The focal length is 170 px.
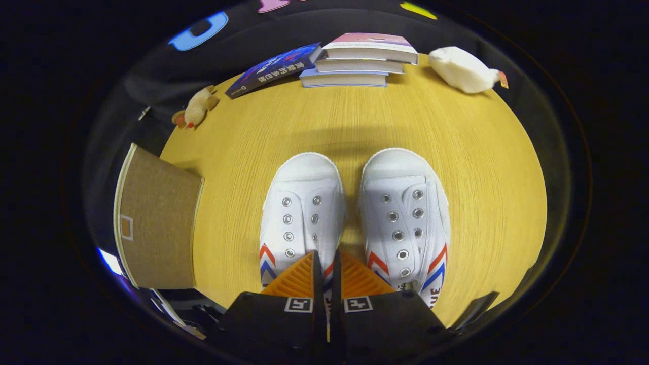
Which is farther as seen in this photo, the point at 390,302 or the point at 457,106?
the point at 457,106

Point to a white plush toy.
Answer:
(461,68)

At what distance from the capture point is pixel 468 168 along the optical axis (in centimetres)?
15.6

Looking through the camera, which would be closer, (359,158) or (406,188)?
(406,188)

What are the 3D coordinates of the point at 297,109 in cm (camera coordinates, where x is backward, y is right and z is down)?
(-25.6, -5.5, -15.8)

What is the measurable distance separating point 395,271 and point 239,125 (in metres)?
0.374

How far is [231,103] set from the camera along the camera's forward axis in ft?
1.122

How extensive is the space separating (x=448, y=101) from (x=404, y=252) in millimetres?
290

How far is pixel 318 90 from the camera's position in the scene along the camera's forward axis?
10.36 inches

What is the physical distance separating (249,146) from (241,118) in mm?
114

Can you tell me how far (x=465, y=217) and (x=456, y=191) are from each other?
37mm

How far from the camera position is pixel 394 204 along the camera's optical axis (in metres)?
0.132

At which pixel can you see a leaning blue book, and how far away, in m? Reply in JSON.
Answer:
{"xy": [277, 68], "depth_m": 0.252}

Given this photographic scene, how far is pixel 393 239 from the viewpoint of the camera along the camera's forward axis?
0.401 feet

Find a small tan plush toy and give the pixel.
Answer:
(195, 108)

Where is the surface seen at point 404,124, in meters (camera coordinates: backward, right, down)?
(-0.198, 0.104, -0.103)

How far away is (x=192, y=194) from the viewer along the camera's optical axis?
230mm

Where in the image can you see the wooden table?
(486, 172)

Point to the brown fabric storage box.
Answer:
(157,223)

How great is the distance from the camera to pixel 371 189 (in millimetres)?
145

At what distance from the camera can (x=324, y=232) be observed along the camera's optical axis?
0.142 metres

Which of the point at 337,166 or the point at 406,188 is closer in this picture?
the point at 406,188
